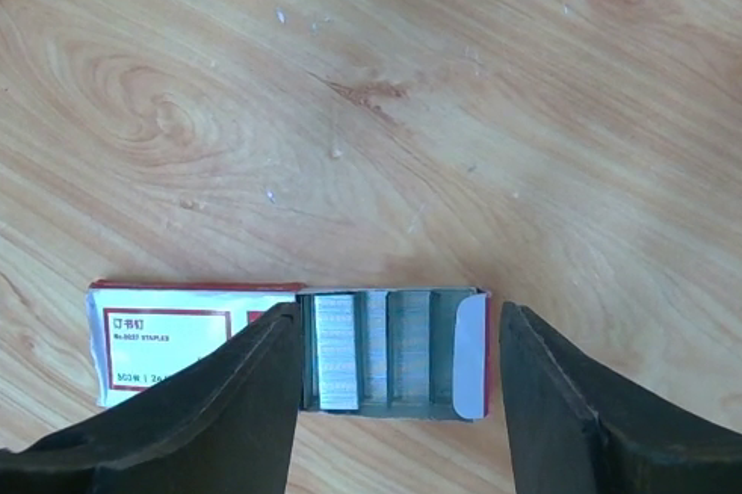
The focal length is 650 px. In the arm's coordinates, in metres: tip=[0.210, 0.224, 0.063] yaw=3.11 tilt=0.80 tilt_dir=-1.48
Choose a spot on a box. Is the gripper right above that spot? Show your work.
Box: pixel (395, 339)
Going straight down, the gripper lands at: (418, 291)
Offset right in the image ≈ -0.008 m
Offset up in the image ≈ -0.015 m
Image right, in the arm's axes = (cos(yaw), sin(yaw)) = (cos(3.11), sin(3.11)) = (-1.000, 0.032)
Image up, in the arm's axes = (-sin(yaw), cos(yaw)) = (-0.032, -1.000)
Move = offset right × image right + offset up × image up = -0.008 × (-1.000, 0.032) + (-0.015) × (-0.032, -1.000) = (0.008, 0.015) m
Target = tip + move = (0.210, 0.224) + (0.008, 0.015) = (0.218, 0.239) m
Distance to move = √(0.008² + 0.015²) = 0.017 m
Lined up (within 0.02 m)? 0.017 < 0.02, so yes
